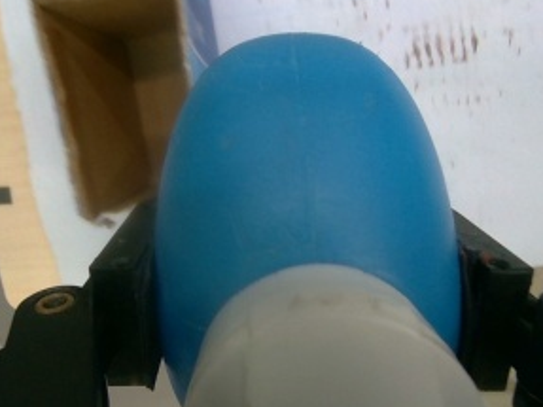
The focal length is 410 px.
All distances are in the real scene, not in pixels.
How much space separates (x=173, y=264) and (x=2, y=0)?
0.491 m

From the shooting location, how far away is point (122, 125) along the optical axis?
371 millimetres

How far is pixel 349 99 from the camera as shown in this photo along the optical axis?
3.16 inches

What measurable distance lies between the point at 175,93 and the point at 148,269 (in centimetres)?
36.5

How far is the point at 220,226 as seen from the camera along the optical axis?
7.5 centimetres

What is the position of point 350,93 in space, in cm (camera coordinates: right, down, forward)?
(1.5, -2.2, 8.1)

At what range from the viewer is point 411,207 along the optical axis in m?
0.079

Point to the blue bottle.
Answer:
(303, 176)

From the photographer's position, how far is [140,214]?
0.099m

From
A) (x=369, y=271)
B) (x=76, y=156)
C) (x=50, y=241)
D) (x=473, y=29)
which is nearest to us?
(x=369, y=271)

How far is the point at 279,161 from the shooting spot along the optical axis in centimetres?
7.5

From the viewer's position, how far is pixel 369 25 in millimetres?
405

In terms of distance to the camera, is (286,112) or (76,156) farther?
(76,156)

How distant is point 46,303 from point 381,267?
2.31 inches

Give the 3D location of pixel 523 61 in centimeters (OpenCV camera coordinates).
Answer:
(24.5, -13.9, 40.9)

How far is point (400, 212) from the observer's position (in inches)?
3.03

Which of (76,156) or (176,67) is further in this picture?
(176,67)

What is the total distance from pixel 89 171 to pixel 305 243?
0.881 ft
